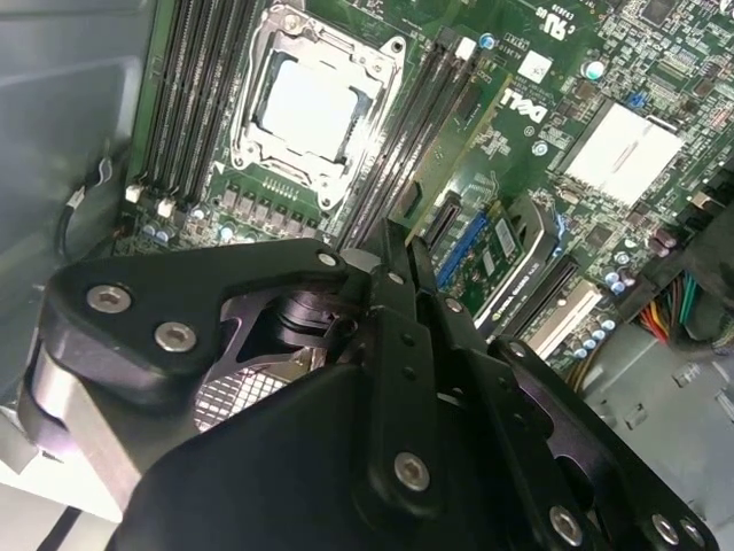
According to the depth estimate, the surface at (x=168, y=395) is 6.9 centimetres from the camera.
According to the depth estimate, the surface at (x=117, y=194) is 28.1 centimetres from the camera.
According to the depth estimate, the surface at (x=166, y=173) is 27.1 centimetres from the camera.
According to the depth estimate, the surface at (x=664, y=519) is 8.4 centimetres from the camera.
